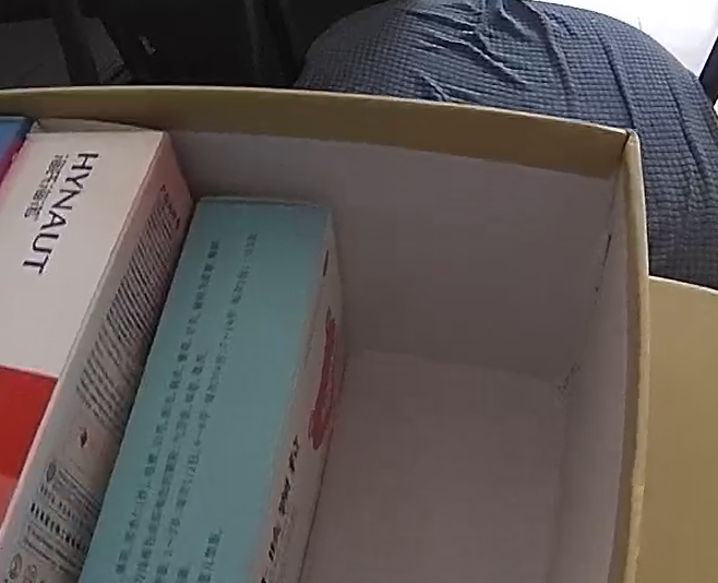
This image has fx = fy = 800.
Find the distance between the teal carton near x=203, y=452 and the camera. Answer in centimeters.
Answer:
18.9 cm
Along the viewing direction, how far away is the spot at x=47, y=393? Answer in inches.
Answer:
6.7 in
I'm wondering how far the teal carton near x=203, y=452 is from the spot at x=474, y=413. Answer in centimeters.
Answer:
11.4 cm
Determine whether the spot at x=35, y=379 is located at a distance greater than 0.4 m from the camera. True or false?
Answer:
False
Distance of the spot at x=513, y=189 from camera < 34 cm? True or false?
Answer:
True
